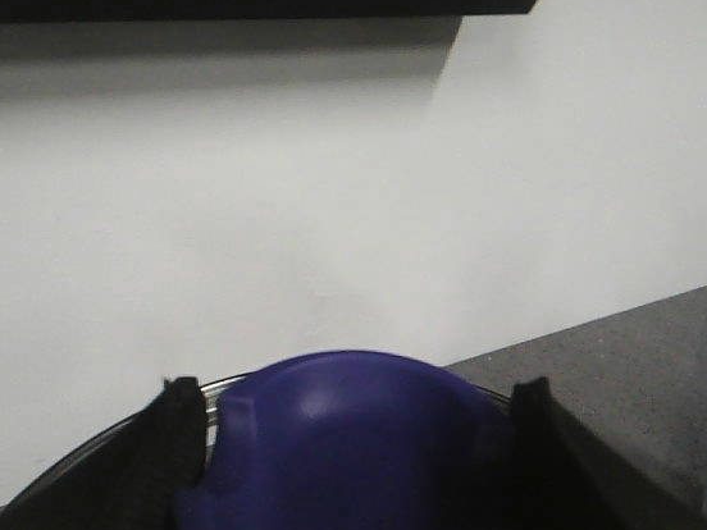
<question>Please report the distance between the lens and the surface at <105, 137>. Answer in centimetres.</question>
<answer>34.3 cm</answer>
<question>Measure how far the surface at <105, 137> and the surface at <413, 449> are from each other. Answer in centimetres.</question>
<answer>28.7 cm</answer>
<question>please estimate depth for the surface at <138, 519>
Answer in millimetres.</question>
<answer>82 mm</answer>
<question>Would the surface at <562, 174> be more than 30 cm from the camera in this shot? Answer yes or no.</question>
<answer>yes</answer>
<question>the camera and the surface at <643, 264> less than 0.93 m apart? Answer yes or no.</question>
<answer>yes</answer>
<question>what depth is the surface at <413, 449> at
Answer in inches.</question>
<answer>4.7 in</answer>
